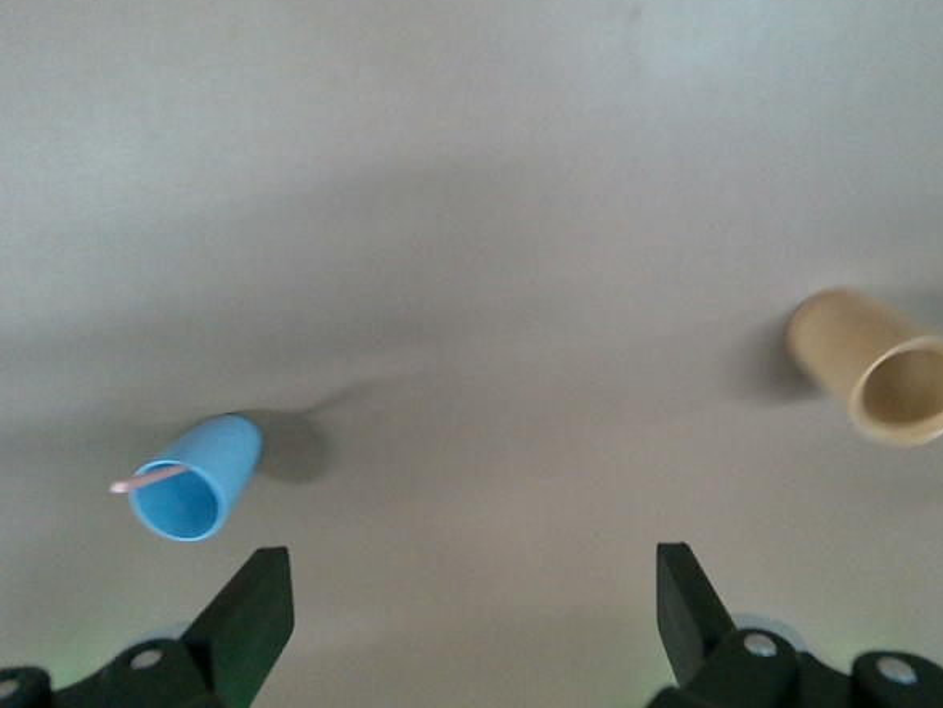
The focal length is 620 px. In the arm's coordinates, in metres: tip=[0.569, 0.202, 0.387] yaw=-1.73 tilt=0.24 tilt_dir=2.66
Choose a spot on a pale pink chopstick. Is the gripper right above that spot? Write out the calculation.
Pale pink chopstick: at (162, 474)
Where the gripper would land: (533, 244)
Offset right in the image ≈ -0.297 m
Offset up in the image ≈ -0.166 m
Image right, in the arm's axes = (cos(yaw), sin(yaw)) = (cos(-1.73), sin(-1.73)) = (-0.159, -0.987)
Image up, in the arm's axes = (-sin(yaw), cos(yaw)) = (0.987, -0.159)
Move = offset right · image right + offset up · image up = -0.297 · (-0.159, -0.987) + (-0.166) · (0.987, -0.159) = (-0.117, 0.320) m
Goal = tip + move = (0.569, 0.202) + (-0.117, 0.320) = (0.452, 0.522) m
Length of the move = √((-0.117)² + 0.320²) = 0.341 m
Lined up (within 0.02 m)? 0.341 ≥ 0.02, so no
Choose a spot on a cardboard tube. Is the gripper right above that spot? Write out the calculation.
Cardboard tube: at (906, 382)
Where the gripper would land: (533, 244)
Offset right in the image ≈ 0.288 m
Offset up in the image ≈ -0.091 m
Image right, in the arm's axes = (cos(yaw), sin(yaw)) = (cos(-1.73), sin(-1.73)) = (-0.159, -0.987)
Image up, in the arm's axes = (-sin(yaw), cos(yaw)) = (0.987, -0.159)
Move = offset right · image right + offset up · image up = 0.288 · (-0.159, -0.987) + (-0.091) · (0.987, -0.159) = (-0.136, -0.270) m
Goal = tip + move = (0.569, 0.202) + (-0.136, -0.270) = (0.433, -0.068) m
Length of the move = √((-0.136)² + (-0.270)²) = 0.302 m
Lined up (within 0.02 m)? 0.302 ≥ 0.02, so no
